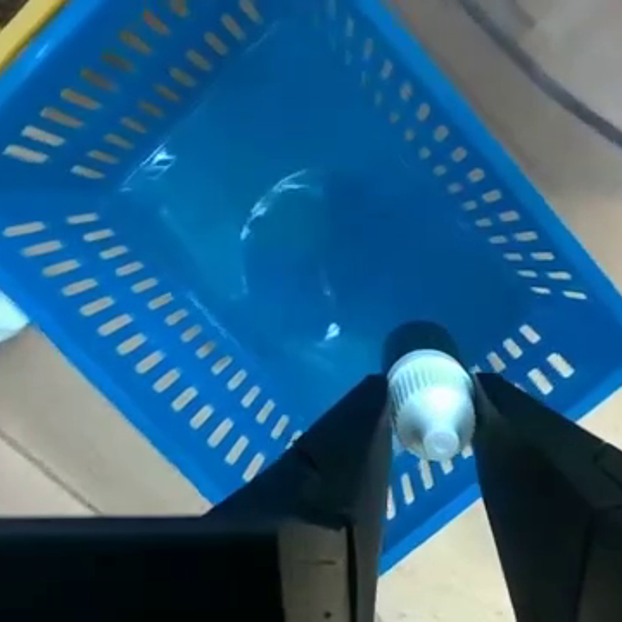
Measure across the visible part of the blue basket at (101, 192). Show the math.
Physical size ≈ 11.3 cm
Opposite edges: (124, 414), (453, 89)
Apparent size = √((453 - 124)² + (414 - 89)²) = 462 px
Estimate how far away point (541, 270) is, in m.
0.161
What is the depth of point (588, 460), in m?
0.070
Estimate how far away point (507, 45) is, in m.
0.179
